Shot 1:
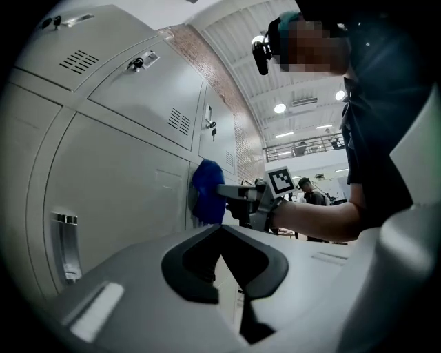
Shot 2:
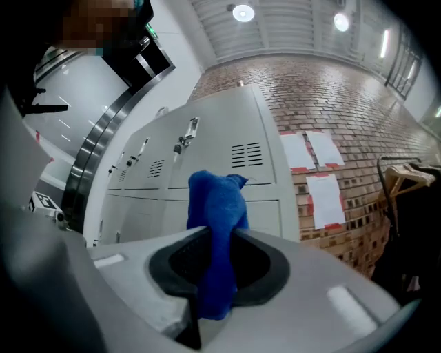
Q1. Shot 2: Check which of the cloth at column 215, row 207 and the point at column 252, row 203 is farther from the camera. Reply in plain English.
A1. For the cloth at column 215, row 207 versus the point at column 252, row 203, the deeper object is the point at column 252, row 203.

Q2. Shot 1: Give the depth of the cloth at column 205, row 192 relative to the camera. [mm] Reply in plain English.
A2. The z-distance from the camera to the cloth at column 205, row 192 is 257 mm.

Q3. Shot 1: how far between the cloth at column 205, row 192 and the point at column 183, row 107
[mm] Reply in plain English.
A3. Between the cloth at column 205, row 192 and the point at column 183, row 107, the distance is 260 mm.

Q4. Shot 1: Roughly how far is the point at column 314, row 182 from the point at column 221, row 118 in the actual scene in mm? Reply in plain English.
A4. Measured in 3D, the distance from the point at column 314, row 182 to the point at column 221, row 118 is 5369 mm.

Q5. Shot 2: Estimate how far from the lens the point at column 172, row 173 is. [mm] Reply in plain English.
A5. The camera is separated from the point at column 172, row 173 by 284 mm.

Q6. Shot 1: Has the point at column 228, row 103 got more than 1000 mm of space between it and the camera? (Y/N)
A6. Y

